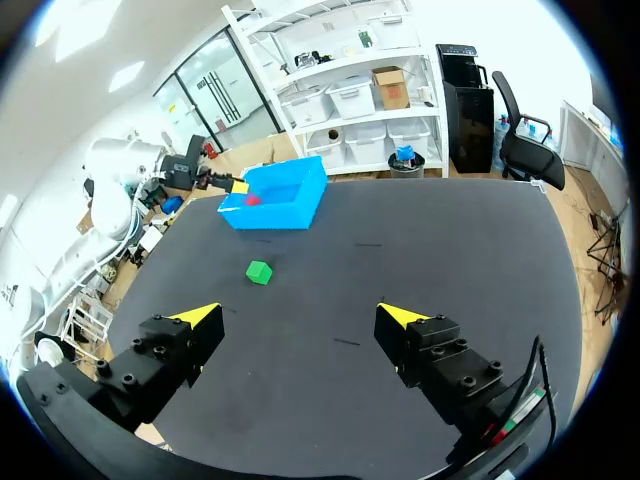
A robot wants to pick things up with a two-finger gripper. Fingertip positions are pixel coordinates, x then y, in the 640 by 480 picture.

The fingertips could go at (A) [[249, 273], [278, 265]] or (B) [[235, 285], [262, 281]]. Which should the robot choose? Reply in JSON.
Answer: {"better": "A", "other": "finger_hits_object"}

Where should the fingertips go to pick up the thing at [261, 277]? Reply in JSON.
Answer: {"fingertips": [[251, 288], [266, 261]]}

